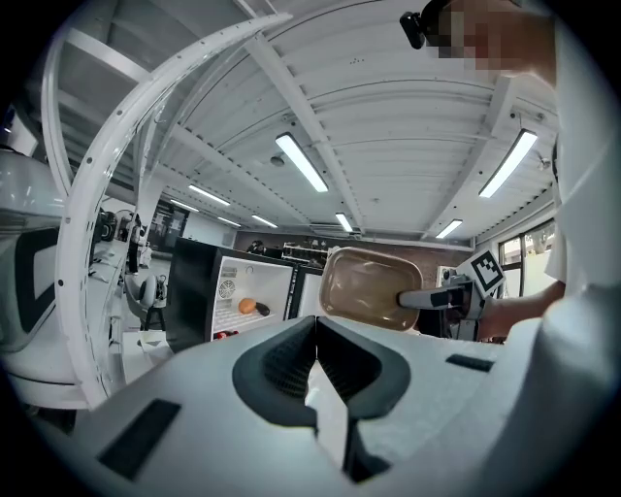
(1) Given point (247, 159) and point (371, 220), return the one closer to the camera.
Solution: point (247, 159)
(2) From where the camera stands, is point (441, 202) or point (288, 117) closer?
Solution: point (288, 117)
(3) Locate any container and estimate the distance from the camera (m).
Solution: (369, 286), 0.2 metres
